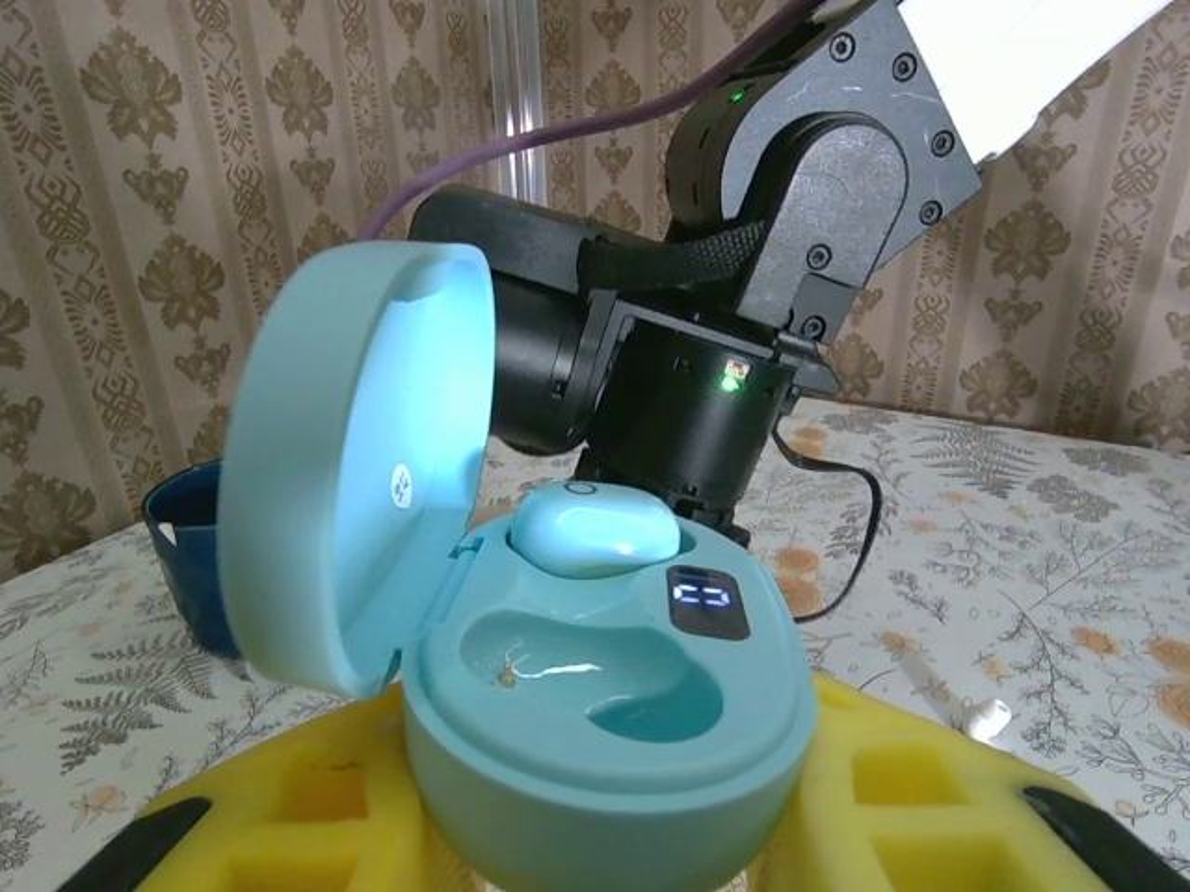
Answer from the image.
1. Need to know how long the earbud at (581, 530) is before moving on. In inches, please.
It's 0.8 inches long.
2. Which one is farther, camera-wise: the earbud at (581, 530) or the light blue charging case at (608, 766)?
The earbud is deeper.
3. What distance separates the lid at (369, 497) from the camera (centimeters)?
Approximately 7.3 centimeters.
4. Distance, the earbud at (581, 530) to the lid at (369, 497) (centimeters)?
approx 2.5 centimeters
